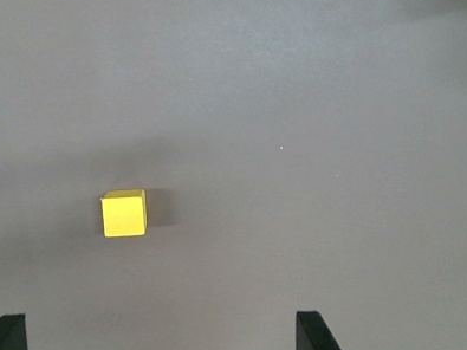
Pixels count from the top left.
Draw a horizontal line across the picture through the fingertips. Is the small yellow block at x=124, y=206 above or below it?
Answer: Above
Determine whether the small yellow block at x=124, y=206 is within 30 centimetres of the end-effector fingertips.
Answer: No
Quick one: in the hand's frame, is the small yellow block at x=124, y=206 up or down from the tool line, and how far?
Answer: Down: 5.0 centimetres
